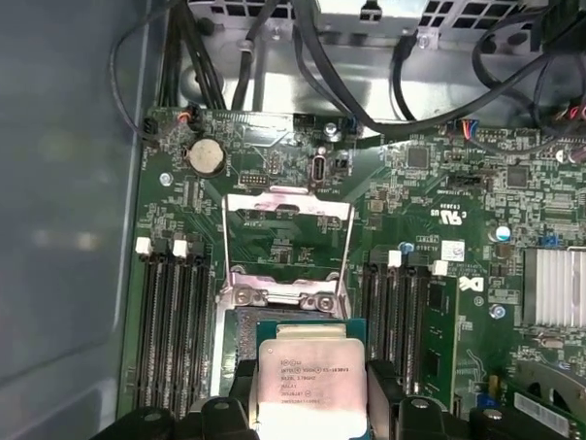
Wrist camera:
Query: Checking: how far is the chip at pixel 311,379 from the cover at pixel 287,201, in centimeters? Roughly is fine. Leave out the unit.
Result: 10
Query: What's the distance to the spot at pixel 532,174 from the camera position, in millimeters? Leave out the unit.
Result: 224
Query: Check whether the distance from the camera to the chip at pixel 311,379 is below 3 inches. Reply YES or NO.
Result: NO
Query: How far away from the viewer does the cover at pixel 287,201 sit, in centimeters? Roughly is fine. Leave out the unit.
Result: 22
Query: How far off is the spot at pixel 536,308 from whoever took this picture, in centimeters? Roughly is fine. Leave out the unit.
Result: 21
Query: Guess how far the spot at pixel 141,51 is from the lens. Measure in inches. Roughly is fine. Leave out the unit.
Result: 9
